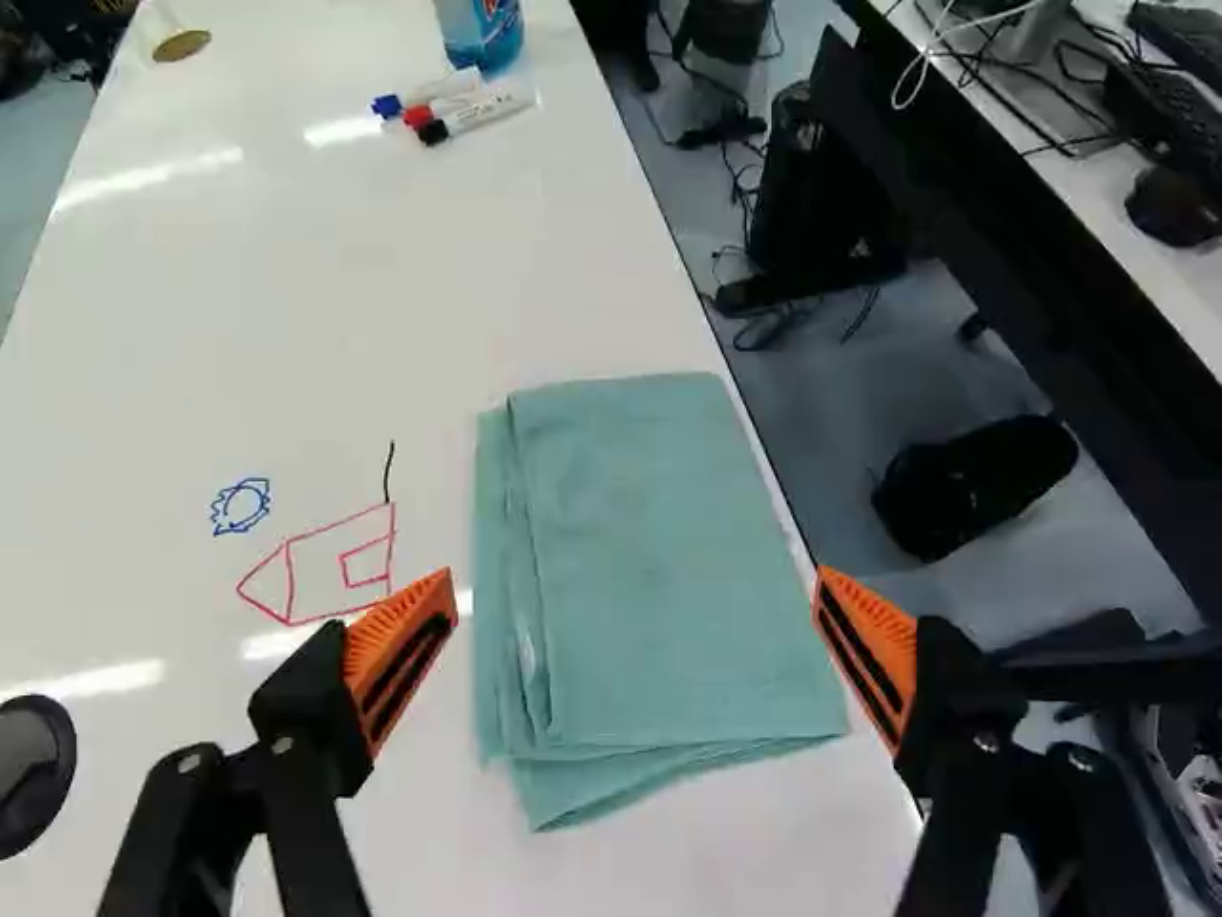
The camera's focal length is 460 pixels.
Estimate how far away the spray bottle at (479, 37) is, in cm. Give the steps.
Actual span ≈ 8.7 cm
Endpoints: (443, 37), (524, 37)
Span in the image = 524 − 443 = 81 px
Depth = focal length × actual span ÷ span in the image = 460 × 8.7 ÷ 81 = 49.4 cm
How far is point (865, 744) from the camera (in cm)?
25.2
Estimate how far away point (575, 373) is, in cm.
35.1
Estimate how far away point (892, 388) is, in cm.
124.9
